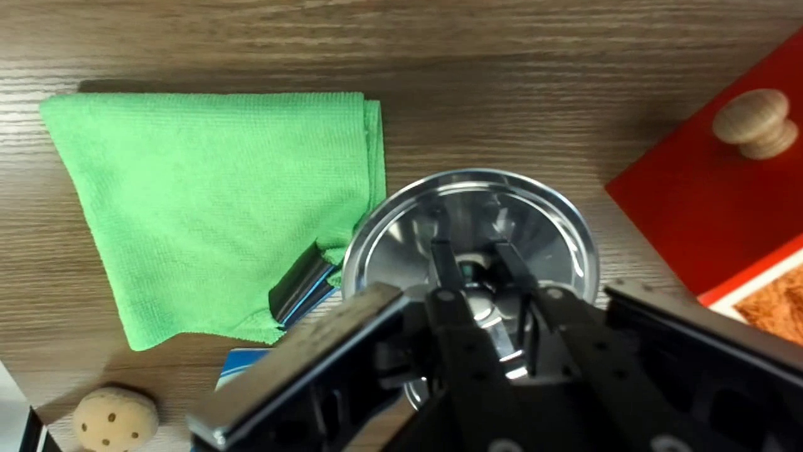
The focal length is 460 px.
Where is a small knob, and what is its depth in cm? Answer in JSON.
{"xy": [754, 126], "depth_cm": 16.7}
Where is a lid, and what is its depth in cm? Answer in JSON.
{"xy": [497, 204], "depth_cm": 17.3}
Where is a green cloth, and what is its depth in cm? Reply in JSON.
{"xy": [224, 179], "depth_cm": 23.2}
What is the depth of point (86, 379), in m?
0.327
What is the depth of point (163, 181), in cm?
23.2
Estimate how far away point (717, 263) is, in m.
0.169
